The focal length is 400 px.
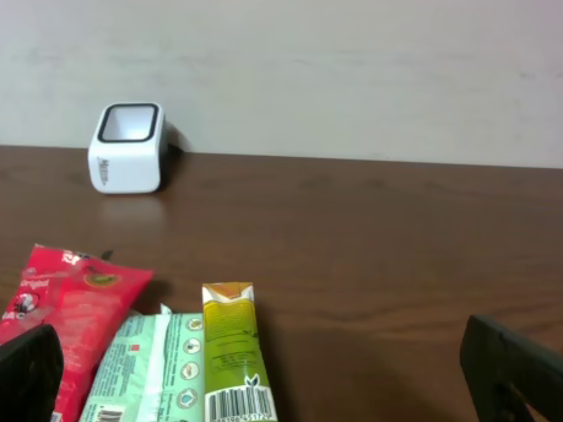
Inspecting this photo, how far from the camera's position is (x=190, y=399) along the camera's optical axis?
237 millimetres

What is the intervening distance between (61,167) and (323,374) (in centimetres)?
48.9

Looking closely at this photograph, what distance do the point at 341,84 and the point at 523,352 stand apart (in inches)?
20.51

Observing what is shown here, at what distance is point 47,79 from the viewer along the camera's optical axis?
57.7 cm

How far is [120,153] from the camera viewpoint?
0.471m

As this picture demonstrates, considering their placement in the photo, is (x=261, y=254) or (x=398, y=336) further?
(x=261, y=254)

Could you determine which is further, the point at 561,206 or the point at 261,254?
the point at 561,206

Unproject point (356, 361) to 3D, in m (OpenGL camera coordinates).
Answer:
(0.054, -0.111, -0.297)

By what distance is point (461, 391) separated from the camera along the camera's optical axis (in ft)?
0.915

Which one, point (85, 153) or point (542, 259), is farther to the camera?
point (85, 153)

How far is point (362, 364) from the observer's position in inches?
11.60

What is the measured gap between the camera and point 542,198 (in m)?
0.521

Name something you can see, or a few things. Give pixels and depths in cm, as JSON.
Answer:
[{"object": "scanner", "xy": [126, 147], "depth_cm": 47.5}]

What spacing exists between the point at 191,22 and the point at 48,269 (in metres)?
0.378

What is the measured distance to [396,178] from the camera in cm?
55.9

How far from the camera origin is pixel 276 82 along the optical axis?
562 mm

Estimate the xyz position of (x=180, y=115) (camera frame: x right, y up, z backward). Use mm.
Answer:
(-153, 144, -595)

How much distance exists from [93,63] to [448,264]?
0.537m
